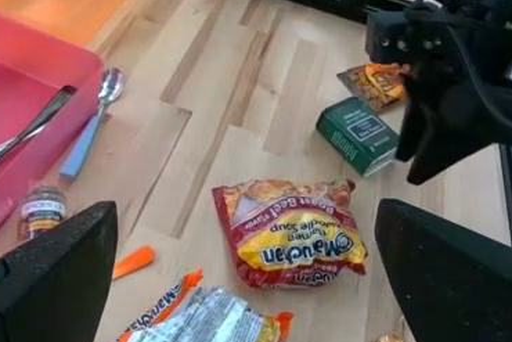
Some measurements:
- The green box at (352, 128) length? Reply in plain English.
- Best guess, 3.3 inches.
- How wide is the orange-and-red ramen packet at (288, 223) where the fingers would close on it? Reply in plain English.
- Best guess: 4.5 inches.
